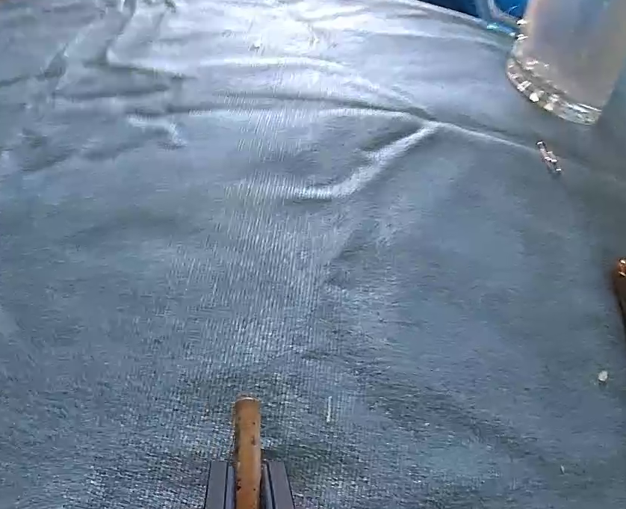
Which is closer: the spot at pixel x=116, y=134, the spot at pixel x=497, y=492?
The spot at pixel x=497, y=492.

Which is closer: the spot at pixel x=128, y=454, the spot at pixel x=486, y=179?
The spot at pixel x=128, y=454.

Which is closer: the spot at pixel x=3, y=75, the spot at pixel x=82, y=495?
The spot at pixel x=82, y=495.

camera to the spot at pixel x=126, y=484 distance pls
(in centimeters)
About 11.2 centimeters.

